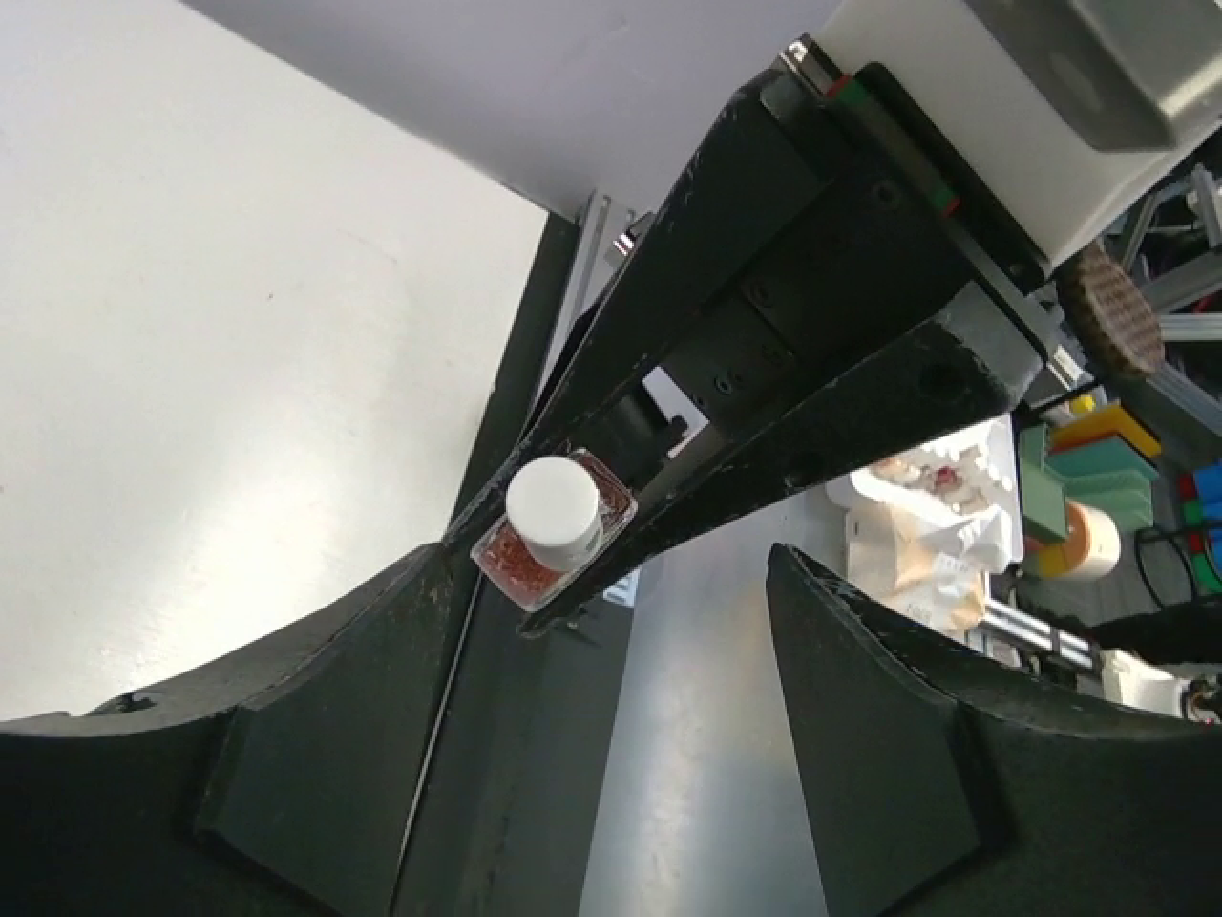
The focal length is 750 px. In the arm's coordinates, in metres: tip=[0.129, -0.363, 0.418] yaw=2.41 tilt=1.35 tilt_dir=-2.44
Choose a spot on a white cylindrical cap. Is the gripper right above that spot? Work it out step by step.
White cylindrical cap: pixel (554, 491)
Where the gripper would land: (560, 581)
Gap right in the picture: about -0.019 m
Gap up in the picture: about 0.005 m
Picture right, in the arm's axes = (cos(yaw), sin(yaw)) = (cos(2.41), sin(2.41)) = (-0.744, 0.668)
Picture up, in the arm's axes = (-sin(yaw), cos(yaw)) = (-0.668, -0.744)
Move = gap right * picture right + gap up * picture up = -0.019 * (-0.744, 0.668) + 0.005 * (-0.668, -0.744) = (0.011, -0.016) m
Goal = tip + move = (0.129, -0.363) + (0.011, -0.016) = (0.140, -0.379) m
Length of the move = sqrt(0.011^2 + (-0.016)^2) = 0.019 m
Lined up (within 0.02 m)? 0.019 < 0.02, so yes
